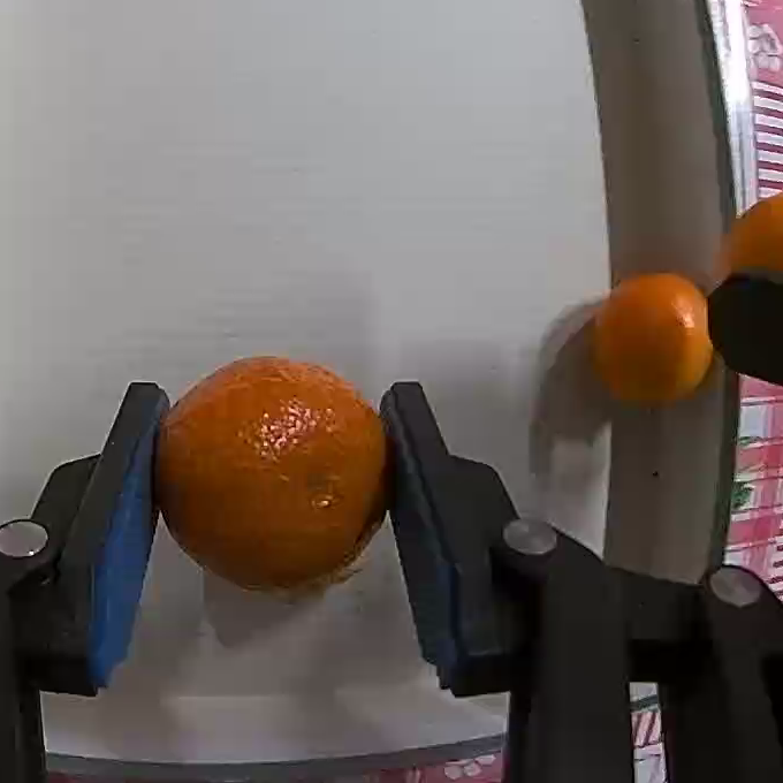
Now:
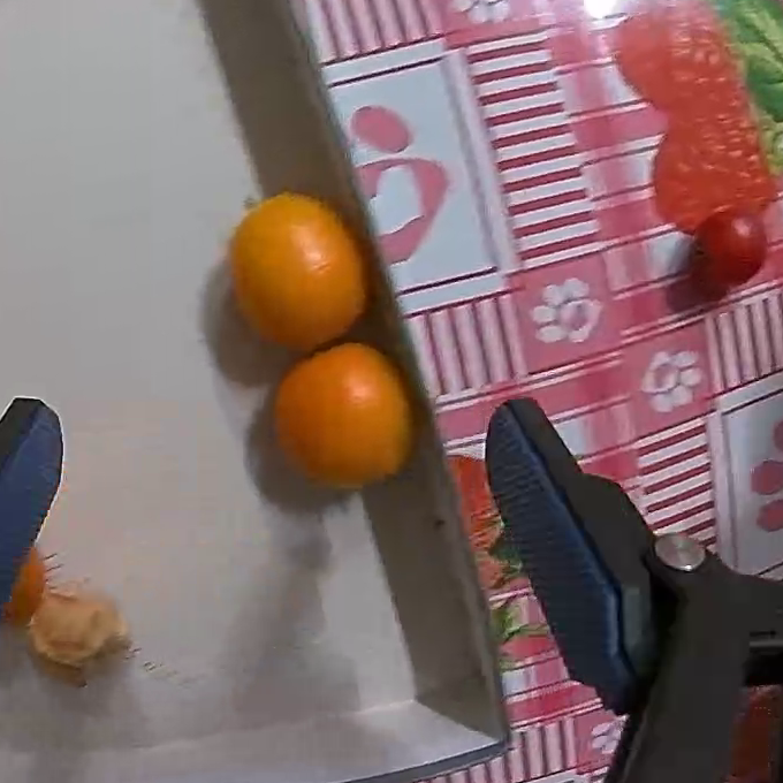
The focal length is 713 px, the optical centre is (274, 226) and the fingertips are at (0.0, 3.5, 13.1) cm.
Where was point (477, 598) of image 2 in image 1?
[706, 554]
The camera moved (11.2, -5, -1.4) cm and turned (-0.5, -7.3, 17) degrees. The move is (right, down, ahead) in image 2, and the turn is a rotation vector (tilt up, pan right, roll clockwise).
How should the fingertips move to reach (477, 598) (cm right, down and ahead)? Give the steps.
Match in image 1: (706, 554)
Lens distortion: too large to triangulate
Depth by eye: about 16.4 cm
Right of the camera: about 5.3 cm
Down from the camera: about 9.8 cm
Offset = (right, down, depth) - fingertips = (5.3, 9.8, 16.4) - (0.0, 3.5, 13.1) = (5.3, 6.3, 3.3) cm
Between the fingers? no
